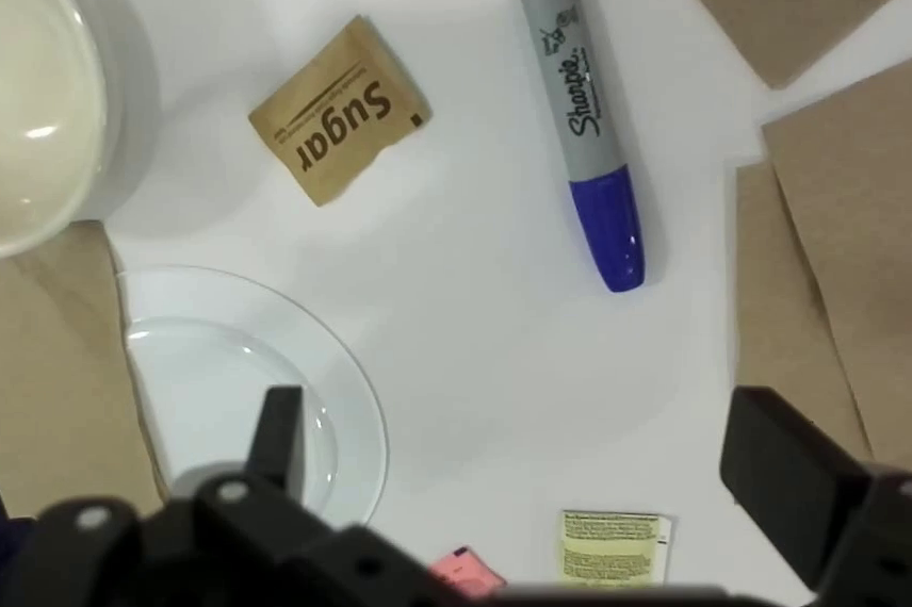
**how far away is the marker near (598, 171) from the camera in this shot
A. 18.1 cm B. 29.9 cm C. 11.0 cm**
B.

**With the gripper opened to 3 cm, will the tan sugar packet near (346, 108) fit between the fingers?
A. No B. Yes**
A.

